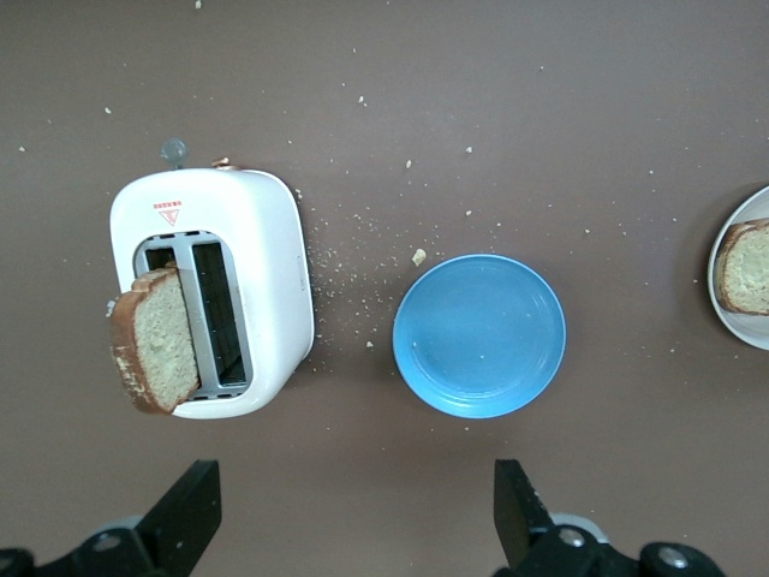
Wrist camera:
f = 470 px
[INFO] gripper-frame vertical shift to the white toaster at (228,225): Up: 9.9 cm.
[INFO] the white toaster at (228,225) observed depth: 38.2 cm.
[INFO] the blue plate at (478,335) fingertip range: 40.8 cm.
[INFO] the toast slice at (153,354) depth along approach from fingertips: 18.8 cm.
